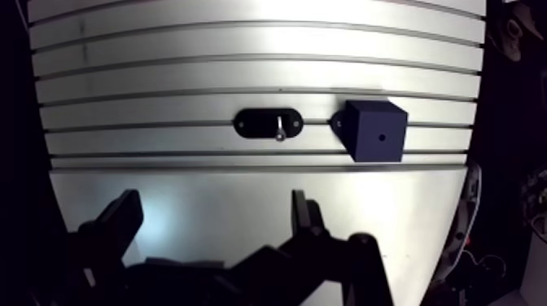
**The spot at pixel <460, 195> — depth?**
roughly 52.7 centimeters

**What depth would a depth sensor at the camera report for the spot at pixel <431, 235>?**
roughly 56.2 centimeters

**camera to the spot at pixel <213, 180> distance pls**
roughly 50.1 centimeters

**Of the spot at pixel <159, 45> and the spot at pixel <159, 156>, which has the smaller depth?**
the spot at pixel <159, 45>

